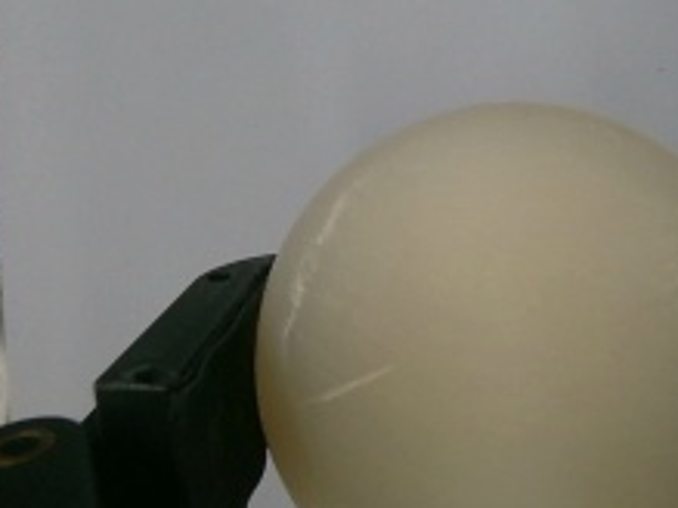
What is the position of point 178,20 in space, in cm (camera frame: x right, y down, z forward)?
(-3.7, -5.5, 16.6)

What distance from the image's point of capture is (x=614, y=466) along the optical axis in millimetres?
59

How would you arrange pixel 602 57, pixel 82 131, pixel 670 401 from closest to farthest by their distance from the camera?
1. pixel 670 401
2. pixel 602 57
3. pixel 82 131

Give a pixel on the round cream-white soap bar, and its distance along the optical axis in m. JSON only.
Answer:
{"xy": [521, 354], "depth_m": 0.061}

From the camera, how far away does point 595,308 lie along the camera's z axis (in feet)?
0.199

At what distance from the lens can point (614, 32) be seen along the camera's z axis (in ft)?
0.471

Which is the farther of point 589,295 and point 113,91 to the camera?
point 113,91

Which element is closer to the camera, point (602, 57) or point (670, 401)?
point (670, 401)

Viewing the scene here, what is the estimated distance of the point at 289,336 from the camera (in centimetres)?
7.1

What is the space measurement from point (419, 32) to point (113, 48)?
0.073 meters

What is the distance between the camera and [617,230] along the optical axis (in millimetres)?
62

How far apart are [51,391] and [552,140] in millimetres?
130

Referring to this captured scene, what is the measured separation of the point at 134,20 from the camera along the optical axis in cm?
16.8

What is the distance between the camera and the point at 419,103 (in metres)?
0.151

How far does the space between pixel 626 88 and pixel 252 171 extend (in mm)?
86

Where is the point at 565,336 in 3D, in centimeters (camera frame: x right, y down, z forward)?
(2.1, 0.8, 6.1)

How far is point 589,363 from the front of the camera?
0.060m

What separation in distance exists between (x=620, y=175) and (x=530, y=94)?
0.087 m
